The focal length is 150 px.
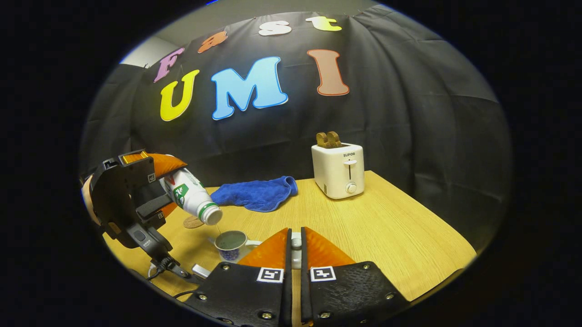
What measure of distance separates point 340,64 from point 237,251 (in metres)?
0.877

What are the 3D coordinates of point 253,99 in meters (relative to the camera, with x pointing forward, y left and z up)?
(0.588, 0.178, 0.355)

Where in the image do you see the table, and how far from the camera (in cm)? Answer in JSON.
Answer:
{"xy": [386, 236], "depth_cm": 20.4}

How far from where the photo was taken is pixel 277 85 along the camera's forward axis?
1.862 feet

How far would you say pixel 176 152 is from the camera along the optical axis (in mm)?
645

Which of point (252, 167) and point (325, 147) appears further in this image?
point (252, 167)

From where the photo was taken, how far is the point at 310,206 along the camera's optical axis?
410 millimetres

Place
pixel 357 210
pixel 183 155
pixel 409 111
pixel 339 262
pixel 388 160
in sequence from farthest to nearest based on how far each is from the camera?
pixel 183 155 > pixel 388 160 > pixel 409 111 > pixel 357 210 > pixel 339 262

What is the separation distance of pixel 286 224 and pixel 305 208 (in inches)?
3.52

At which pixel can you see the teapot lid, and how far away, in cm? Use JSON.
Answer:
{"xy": [295, 248], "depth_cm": 10.1}

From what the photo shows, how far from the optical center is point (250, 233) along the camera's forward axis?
1.001 feet

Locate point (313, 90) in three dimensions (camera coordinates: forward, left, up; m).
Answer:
(0.575, -0.098, 0.398)

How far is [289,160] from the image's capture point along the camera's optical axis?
663 millimetres

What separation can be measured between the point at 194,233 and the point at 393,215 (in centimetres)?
50.7

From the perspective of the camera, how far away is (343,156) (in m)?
0.376

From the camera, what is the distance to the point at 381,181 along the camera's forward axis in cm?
46.4

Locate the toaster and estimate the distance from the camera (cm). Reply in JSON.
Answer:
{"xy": [338, 170], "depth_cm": 38.8}

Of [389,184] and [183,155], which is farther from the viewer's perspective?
[183,155]

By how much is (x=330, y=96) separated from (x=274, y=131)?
31.8 centimetres

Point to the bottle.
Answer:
(193, 197)

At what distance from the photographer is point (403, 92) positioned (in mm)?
390
